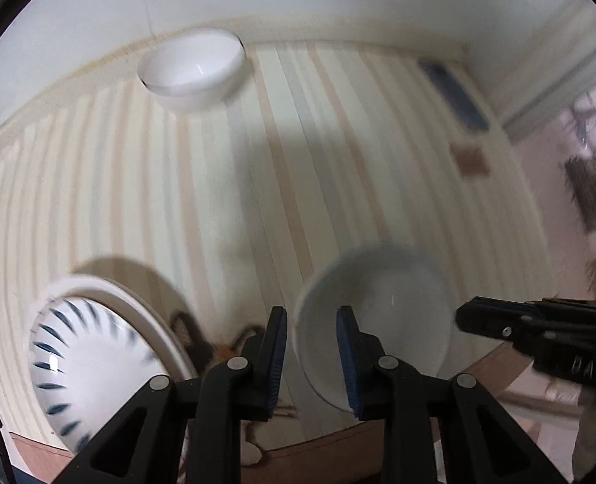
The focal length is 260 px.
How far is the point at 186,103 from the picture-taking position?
0.731 ft

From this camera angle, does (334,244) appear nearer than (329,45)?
Yes

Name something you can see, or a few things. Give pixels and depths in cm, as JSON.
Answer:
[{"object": "blue phone", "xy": [456, 93], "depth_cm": 33.5}, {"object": "striped tablecloth", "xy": [308, 161], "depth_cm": 26.1}]

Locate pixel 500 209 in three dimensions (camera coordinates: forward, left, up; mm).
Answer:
(293, -294, 49)

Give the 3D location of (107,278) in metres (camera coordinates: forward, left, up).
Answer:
(0.204, 0.187, -0.035)

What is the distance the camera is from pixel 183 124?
252 millimetres

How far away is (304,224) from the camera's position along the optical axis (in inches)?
9.65

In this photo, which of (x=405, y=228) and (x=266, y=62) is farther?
(x=266, y=62)

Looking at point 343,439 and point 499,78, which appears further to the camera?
point 499,78

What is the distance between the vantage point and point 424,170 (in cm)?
28.3

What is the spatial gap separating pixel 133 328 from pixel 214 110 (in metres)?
0.240

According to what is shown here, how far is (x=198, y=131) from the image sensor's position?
0.829ft

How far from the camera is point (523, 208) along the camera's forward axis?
305mm

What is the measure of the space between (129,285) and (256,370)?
199mm

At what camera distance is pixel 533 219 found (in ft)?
1.000

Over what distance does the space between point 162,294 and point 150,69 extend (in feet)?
0.775

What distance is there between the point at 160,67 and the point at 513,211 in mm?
518

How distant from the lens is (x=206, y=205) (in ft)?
0.774
